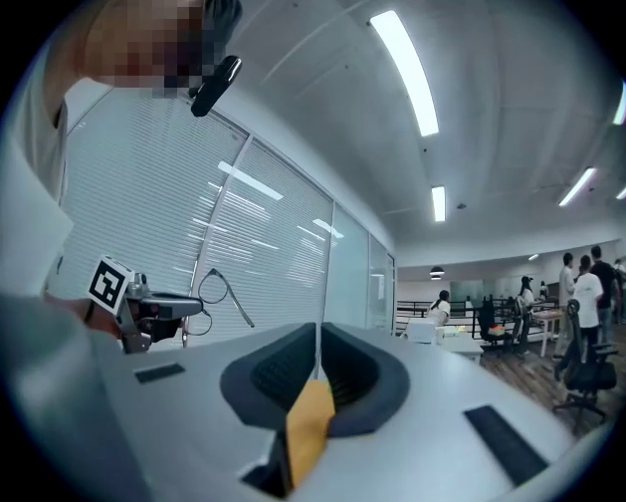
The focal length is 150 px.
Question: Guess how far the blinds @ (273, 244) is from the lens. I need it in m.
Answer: Around 1.06 metres

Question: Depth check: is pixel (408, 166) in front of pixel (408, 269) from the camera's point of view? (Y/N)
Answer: Y

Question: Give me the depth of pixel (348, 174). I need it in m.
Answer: Around 2.13 metres

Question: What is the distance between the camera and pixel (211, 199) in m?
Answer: Around 0.77 metres

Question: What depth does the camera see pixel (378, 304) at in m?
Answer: Around 2.60 metres

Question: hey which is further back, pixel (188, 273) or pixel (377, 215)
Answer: Pixel (377, 215)

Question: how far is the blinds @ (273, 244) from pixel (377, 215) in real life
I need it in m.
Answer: Around 2.59 metres

